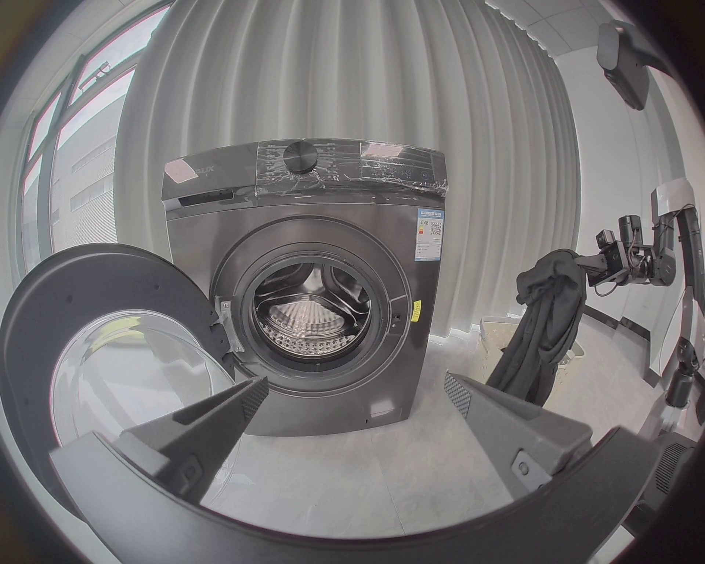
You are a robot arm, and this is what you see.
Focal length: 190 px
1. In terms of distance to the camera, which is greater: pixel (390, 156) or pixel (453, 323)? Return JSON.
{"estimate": "pixel (453, 323)"}
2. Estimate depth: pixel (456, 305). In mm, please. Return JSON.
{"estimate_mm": 1084}
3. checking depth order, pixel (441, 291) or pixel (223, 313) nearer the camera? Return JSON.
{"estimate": "pixel (223, 313)"}
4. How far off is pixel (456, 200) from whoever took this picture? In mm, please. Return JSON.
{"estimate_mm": 834}
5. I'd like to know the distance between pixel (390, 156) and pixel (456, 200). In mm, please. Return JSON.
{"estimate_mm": 705}
